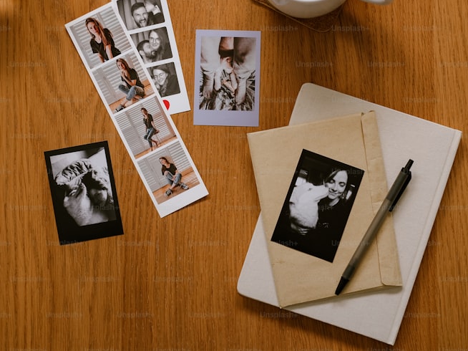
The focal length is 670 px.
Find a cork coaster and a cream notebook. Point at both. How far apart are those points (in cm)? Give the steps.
Cork coaster: pixel (307, 22), depth ≈ 61.9 cm
Cream notebook: pixel (405, 217), depth ≈ 60.9 cm
Offset in the image plane ≈ 19.8 cm
Depth offset = 61.9 − 60.9 = 1.0 cm
Straight-line distance = √(offset in the image plane² + depth offset²) = √(19.8² + 1.0²) = 19.8 cm
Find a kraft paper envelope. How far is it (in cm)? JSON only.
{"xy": [365, 205], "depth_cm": 60.9}
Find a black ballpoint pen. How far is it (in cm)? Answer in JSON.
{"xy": [376, 224], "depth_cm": 60.3}
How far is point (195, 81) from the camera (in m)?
0.62
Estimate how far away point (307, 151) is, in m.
0.61
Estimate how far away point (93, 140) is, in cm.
62.5
